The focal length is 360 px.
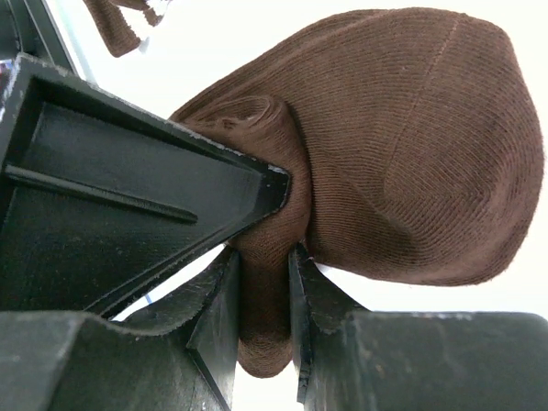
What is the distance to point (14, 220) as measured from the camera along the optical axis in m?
0.080

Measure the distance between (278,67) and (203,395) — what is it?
0.097 meters

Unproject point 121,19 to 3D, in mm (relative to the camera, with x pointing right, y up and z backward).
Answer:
(-73, 89, -170)

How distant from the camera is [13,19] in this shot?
23.5 centimetres

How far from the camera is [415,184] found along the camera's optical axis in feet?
0.312

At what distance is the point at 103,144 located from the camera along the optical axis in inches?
3.45

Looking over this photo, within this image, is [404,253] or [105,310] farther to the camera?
[404,253]

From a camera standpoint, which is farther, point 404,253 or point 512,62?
point 404,253

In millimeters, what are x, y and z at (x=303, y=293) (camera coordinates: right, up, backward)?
(8, -22, -93)

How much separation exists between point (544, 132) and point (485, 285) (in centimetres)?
4.9

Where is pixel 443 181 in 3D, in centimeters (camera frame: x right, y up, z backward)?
(4.3, 0.6, -9.0)

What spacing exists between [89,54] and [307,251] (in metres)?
0.199

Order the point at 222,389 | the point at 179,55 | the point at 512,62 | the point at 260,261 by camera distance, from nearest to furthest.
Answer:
the point at 512,62
the point at 222,389
the point at 260,261
the point at 179,55

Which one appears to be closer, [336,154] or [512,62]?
[512,62]

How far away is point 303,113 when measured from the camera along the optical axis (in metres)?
0.116

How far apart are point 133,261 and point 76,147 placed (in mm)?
32

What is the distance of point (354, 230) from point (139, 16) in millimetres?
139

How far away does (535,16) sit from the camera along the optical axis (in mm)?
75

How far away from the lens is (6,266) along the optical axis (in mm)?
81

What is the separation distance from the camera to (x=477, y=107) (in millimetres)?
81

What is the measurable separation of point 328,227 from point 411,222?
0.033m

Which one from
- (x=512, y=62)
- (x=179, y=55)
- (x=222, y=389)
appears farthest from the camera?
(x=179, y=55)

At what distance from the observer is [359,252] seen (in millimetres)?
124
